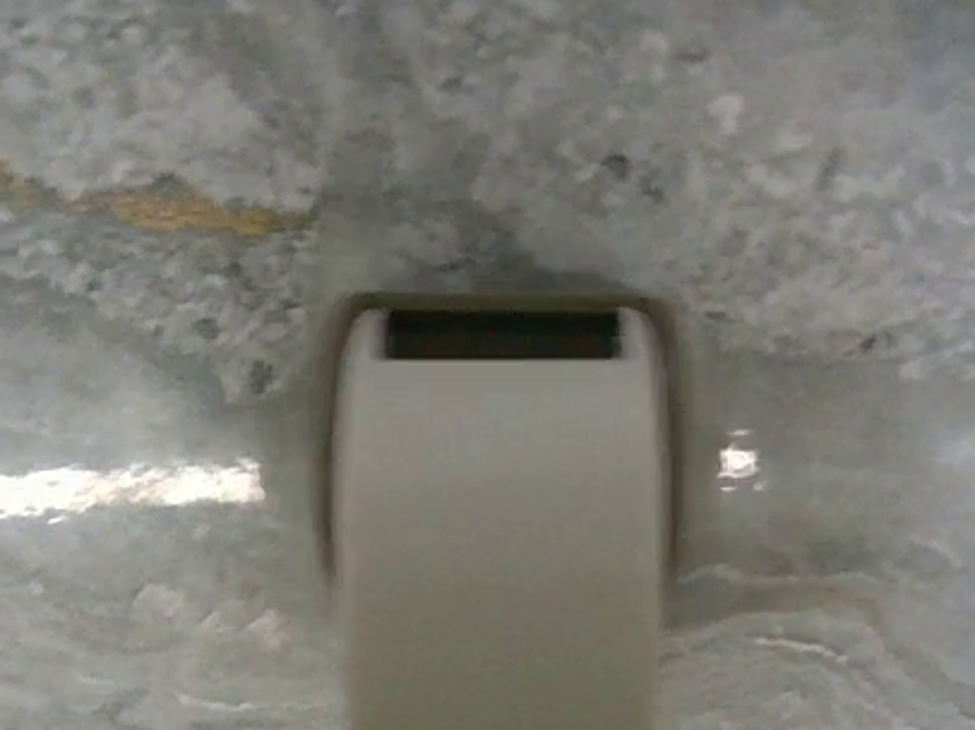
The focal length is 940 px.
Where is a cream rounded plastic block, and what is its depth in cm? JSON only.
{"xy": [498, 486], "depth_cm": 6.7}
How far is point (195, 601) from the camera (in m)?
0.104
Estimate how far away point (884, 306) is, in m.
0.088
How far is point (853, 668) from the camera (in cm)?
11.0
